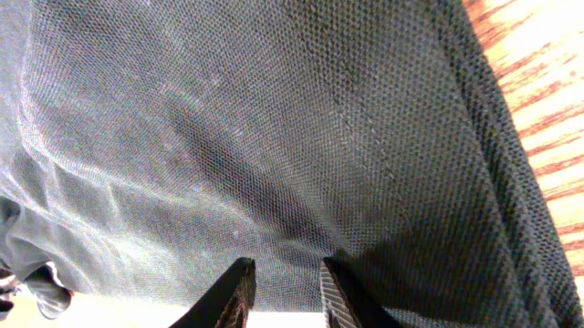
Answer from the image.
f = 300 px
* **measured depth of the spot at pixel column 67, row 67:** 3.6 inches
* **farther target (the spot at pixel column 282, row 211, the spot at pixel column 456, row 240):** the spot at pixel column 282, row 211
* **the spot at pixel column 243, row 49 observed depth:** 2.6 inches
* **camera-to-spot at pixel column 106, row 94 distance:** 3.7 inches
